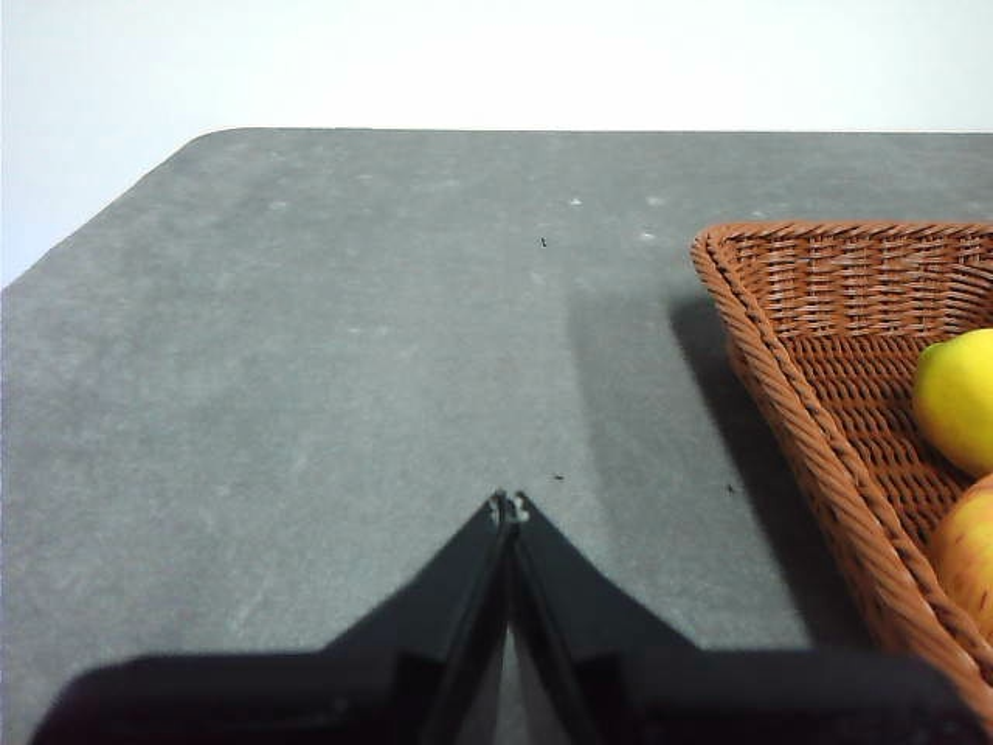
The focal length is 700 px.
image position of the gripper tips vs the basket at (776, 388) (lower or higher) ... lower
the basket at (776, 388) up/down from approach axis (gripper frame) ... 2cm down
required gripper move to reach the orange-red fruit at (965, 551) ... 14cm to the right / 5cm down / 6cm forward
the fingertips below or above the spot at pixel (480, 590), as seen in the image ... above
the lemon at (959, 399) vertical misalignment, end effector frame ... 3cm down
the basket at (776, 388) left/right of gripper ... right
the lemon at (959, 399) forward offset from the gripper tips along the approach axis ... 14cm
